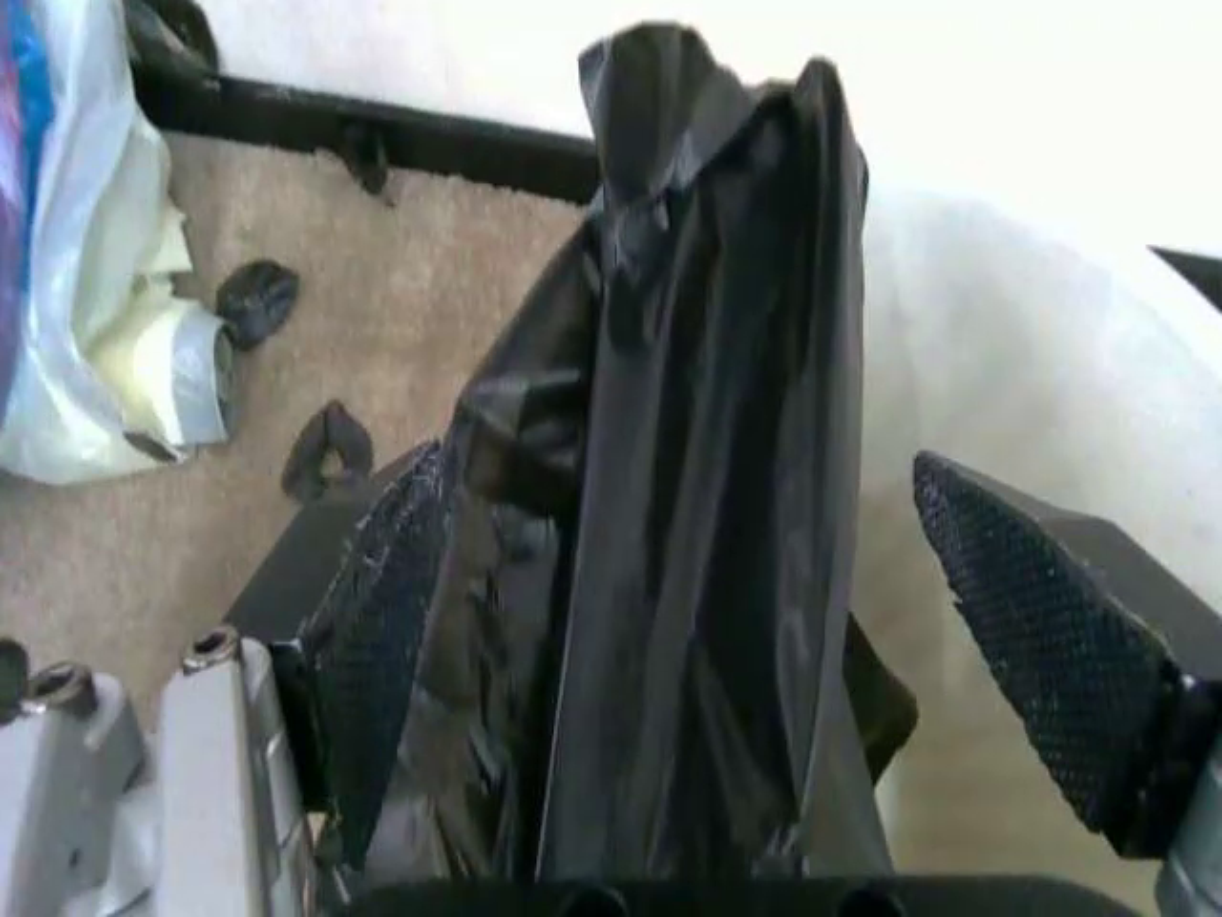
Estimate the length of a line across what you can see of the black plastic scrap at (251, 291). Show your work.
True size ≈ 5.2 cm
Endpoints: (237, 272), (278, 327)
Size in the image = √((278 − 237)² + (327 − 272)²) = 69 px
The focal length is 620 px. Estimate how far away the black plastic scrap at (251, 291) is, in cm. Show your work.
Depth = focal length × true size / size in the image = 620 × 5.2 / 69 = 46.7 cm
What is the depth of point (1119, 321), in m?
0.22
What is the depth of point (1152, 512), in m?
0.22
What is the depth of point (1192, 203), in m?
0.42
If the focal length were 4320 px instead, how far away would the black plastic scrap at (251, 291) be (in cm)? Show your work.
Depth = focal length × true size / size in the image = 4320 × 5.2 / 69 = 325.6 cm
